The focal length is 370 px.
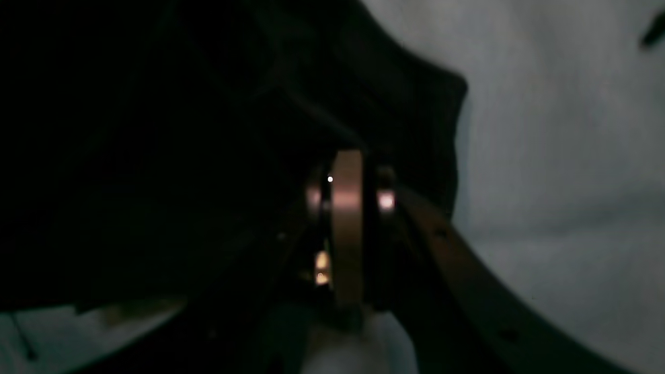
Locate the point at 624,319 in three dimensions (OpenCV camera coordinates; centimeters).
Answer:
(9.8, 4.4, 11.4)

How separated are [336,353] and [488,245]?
0.080 m

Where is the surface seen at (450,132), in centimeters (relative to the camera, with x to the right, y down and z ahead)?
(4.7, -2.2, 14.4)

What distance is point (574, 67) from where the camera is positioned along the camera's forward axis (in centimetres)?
13.0

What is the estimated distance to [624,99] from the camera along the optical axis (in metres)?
0.122

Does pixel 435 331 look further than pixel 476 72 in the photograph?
No

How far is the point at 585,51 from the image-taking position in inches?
5.09

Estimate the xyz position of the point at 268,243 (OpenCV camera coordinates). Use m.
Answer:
(-0.014, 0.012, 0.082)

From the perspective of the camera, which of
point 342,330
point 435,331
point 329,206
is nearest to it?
point 435,331

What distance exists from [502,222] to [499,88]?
0.173 ft

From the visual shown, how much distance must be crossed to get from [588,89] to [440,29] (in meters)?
0.063

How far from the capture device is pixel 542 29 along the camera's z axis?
0.450ft

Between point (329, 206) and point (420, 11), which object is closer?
point (329, 206)

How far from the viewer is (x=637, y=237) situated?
115mm

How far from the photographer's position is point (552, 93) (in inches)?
5.24

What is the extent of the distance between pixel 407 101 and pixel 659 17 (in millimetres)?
91

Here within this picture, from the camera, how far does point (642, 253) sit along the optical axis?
4.48 inches

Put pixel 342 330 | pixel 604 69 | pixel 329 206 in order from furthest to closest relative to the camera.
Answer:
pixel 342 330 > pixel 604 69 > pixel 329 206

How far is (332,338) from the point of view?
0.530 ft

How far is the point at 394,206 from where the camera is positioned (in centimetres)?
9.4

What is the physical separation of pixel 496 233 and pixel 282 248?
93 millimetres

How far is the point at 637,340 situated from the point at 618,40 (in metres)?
0.104
